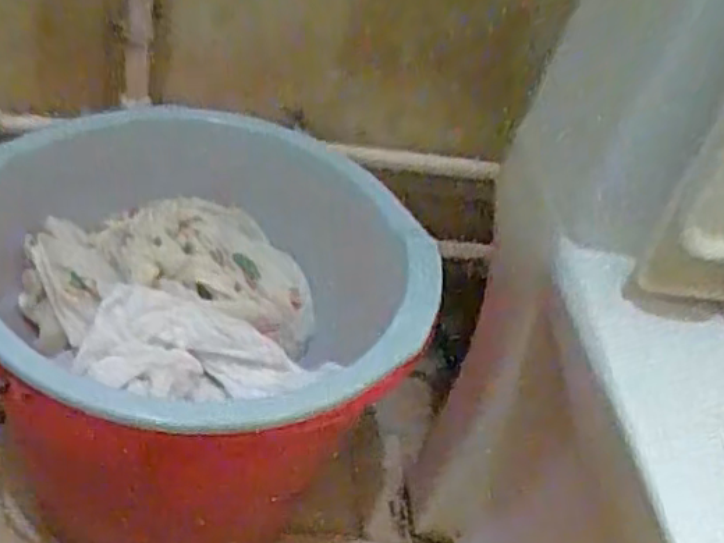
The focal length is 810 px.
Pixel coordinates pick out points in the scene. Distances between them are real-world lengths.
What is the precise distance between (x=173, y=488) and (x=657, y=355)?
473 millimetres

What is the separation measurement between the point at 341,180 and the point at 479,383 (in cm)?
21.6

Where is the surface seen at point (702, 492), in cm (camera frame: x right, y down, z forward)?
(22.8, 15.6, 60.3)

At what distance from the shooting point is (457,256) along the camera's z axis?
926mm

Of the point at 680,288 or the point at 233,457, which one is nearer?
the point at 680,288

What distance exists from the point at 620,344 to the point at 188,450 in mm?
421

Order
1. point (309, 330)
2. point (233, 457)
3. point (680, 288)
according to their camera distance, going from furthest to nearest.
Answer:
point (233, 457)
point (309, 330)
point (680, 288)

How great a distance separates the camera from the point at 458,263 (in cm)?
92.7

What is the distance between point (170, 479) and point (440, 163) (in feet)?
1.35

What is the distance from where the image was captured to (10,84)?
2.605ft

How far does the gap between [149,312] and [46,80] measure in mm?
318

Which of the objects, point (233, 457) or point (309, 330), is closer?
point (309, 330)

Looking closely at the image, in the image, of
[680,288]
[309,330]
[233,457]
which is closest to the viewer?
[680,288]

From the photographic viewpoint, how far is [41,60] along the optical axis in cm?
76.2

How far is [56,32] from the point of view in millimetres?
733

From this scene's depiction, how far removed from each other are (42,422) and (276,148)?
0.37m

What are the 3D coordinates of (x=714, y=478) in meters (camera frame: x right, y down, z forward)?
(0.234, 0.145, 0.600)

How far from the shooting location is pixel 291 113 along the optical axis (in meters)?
0.91

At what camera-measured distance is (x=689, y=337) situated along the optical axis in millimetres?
583

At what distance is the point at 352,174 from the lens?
2.483 feet

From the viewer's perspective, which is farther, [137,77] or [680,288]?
[137,77]

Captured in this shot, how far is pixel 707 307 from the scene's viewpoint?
573 millimetres

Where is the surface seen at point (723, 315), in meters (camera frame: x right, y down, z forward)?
(0.220, 0.033, 0.576)
